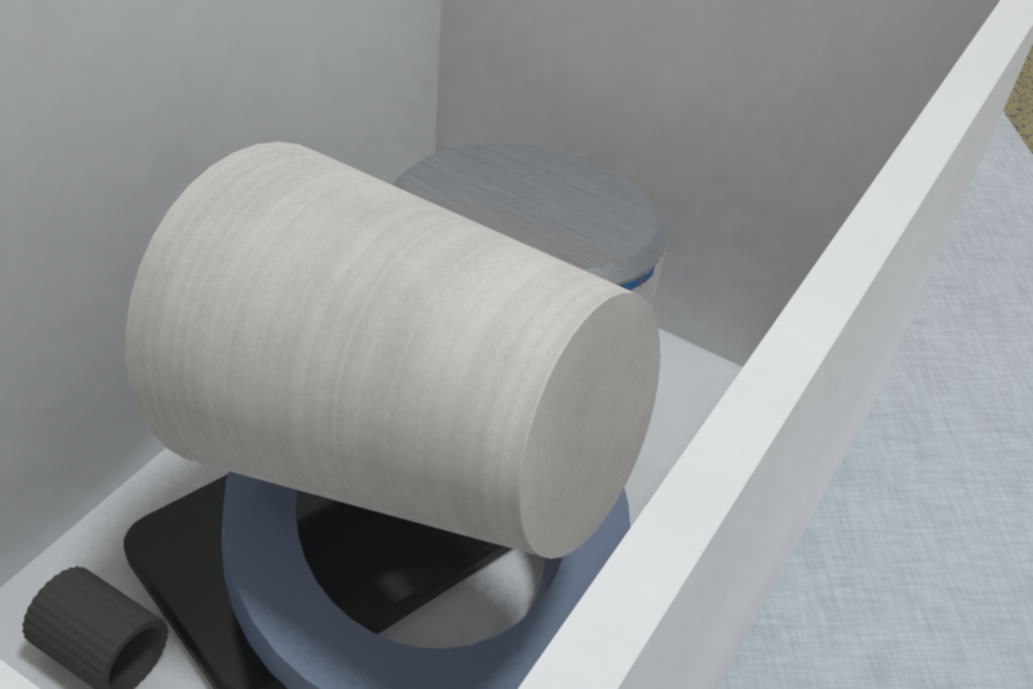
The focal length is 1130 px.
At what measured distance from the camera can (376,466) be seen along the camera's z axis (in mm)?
233

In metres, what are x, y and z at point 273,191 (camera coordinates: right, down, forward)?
(-0.054, -0.034, 0.252)

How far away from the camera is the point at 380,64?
1.268 ft

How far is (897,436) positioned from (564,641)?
297mm

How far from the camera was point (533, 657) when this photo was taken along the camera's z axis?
29.9 centimetres

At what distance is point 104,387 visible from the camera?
1.091ft

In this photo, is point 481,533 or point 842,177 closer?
point 481,533

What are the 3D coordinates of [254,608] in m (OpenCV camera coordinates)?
(-0.067, 0.067, 0.288)

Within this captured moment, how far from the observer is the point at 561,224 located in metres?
0.329

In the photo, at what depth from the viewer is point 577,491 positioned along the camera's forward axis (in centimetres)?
24.1

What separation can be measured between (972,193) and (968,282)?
7.0 cm

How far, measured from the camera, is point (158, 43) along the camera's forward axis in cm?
29.2

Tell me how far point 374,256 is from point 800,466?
10.0 cm

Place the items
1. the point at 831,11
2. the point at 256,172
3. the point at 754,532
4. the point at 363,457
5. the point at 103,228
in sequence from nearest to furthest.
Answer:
the point at 754,532 < the point at 363,457 < the point at 256,172 < the point at 103,228 < the point at 831,11

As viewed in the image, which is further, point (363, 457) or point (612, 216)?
point (612, 216)

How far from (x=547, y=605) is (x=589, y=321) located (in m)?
0.113

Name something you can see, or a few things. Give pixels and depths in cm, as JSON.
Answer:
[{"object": "cap", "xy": [94, 630], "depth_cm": 29.7}]

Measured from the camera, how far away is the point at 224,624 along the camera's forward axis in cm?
31.9
